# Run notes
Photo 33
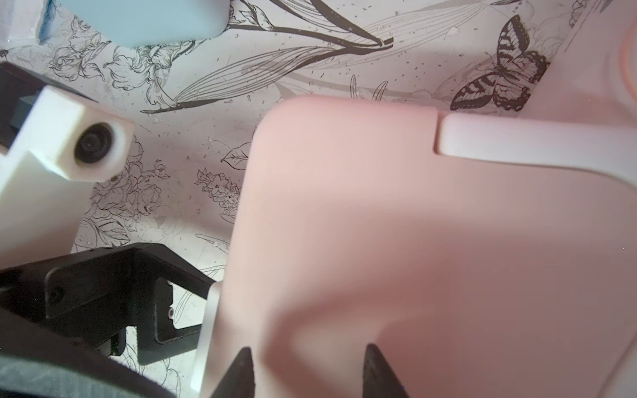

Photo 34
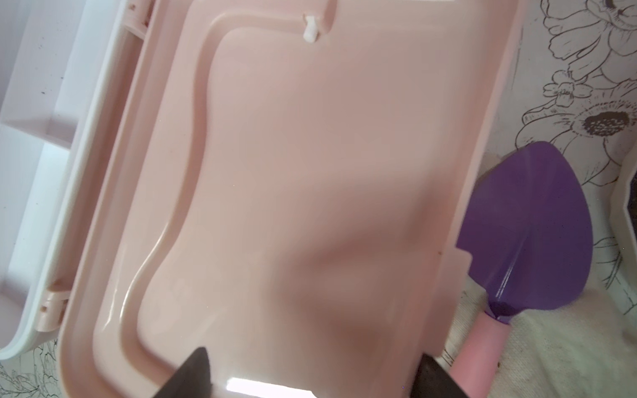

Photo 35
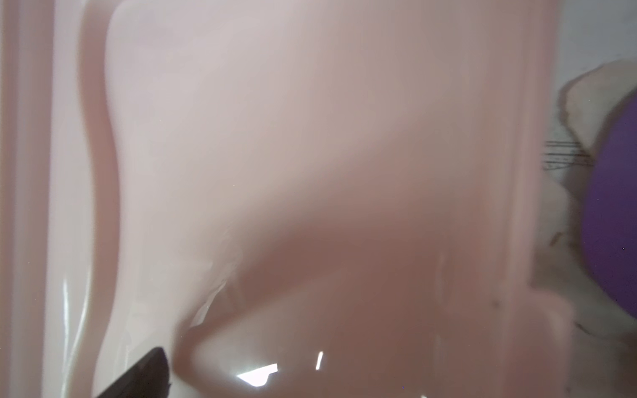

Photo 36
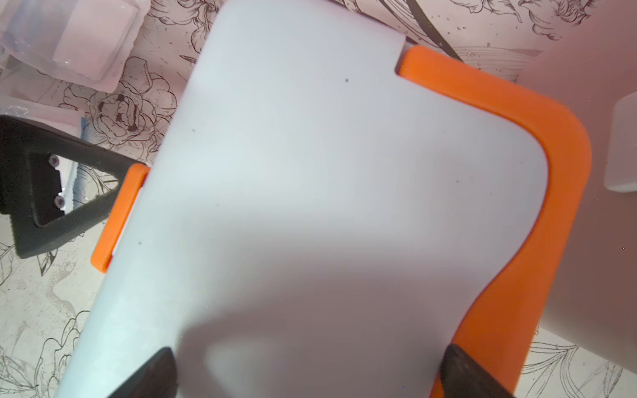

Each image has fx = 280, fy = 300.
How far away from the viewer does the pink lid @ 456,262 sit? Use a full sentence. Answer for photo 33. Relative to the camera, the pink lid @ 456,262 sits at a depth of 3.8in.
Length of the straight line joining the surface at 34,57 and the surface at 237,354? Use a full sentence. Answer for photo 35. distance from the surface at 34,57 to the surface at 237,354 is roughly 4.8in
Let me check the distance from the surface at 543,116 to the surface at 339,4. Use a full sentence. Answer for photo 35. The 3D distance between the surface at 543,116 and the surface at 339,4 comes to 3.5in.
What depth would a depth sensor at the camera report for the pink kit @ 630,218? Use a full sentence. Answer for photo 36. Measured from the camera, the pink kit @ 630,218 is 5.7in away.
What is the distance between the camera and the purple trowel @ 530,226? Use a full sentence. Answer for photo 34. Measured from the camera, the purple trowel @ 530,226 is 7.2in away.
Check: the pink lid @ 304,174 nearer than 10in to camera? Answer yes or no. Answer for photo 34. Yes
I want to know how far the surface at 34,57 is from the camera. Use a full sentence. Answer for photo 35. The camera sees the surface at 34,57 at a depth of 3.8in.
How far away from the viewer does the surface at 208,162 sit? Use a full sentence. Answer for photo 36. The surface at 208,162 sits 3.8in from the camera.
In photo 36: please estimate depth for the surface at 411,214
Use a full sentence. Measured from the camera, the surface at 411,214 is 3.8in away.
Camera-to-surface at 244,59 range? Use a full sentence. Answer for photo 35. The range from the camera to the surface at 244,59 is 3.6in.
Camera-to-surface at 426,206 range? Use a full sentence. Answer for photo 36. The range from the camera to the surface at 426,206 is 3.8in.
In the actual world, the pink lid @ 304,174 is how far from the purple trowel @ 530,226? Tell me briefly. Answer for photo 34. Straight-line distance, the pink lid @ 304,174 to the purple trowel @ 530,226: 6.1in.
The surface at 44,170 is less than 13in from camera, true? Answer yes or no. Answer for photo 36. Yes
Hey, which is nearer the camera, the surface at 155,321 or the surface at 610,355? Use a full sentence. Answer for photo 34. Weighing the surface at 155,321 against the surface at 610,355 for camera distance, the nearer is the surface at 155,321.
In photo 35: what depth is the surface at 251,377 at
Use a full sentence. From where the picture was taken, the surface at 251,377 is about 4.0in away.
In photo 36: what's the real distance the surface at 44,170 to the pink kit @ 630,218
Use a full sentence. A straight line from the surface at 44,170 to the pink kit @ 630,218 would be 11.6in long.
